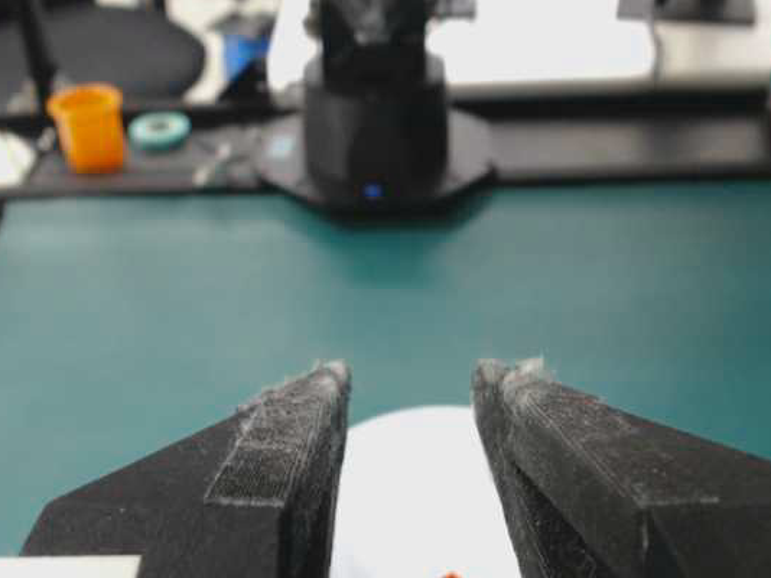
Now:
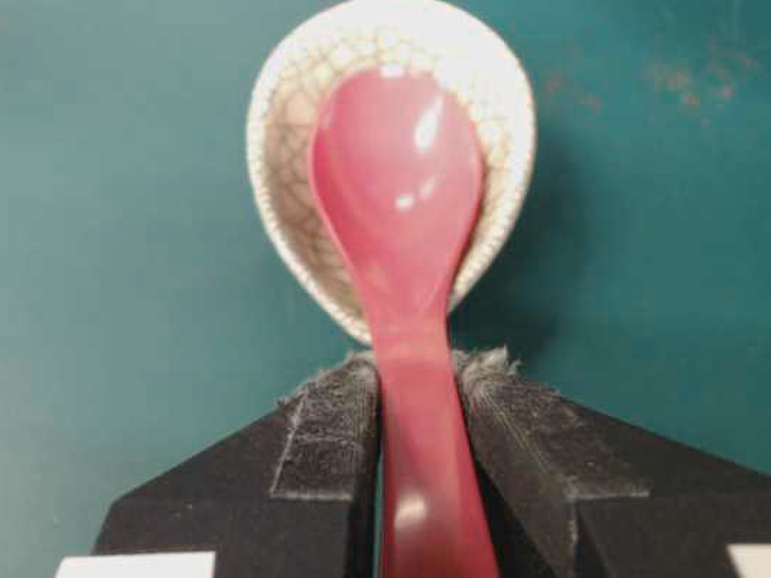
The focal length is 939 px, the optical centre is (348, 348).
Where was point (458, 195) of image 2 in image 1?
out of view
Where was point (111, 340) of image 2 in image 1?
out of view
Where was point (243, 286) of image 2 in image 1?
out of view
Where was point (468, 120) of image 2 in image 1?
out of view
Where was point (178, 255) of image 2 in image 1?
out of view
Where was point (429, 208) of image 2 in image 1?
out of view
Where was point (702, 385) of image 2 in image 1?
out of view
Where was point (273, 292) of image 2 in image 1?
out of view
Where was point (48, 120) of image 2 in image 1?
out of view
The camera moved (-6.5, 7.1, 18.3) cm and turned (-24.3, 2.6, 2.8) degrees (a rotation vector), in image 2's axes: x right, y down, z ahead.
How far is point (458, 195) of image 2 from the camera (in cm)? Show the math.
Match in image 1: out of view, so can't triangulate
Depth by eye: about 19.6 cm
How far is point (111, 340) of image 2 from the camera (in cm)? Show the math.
Match in image 1: out of view, so can't triangulate
Depth by eye: about 21.1 cm
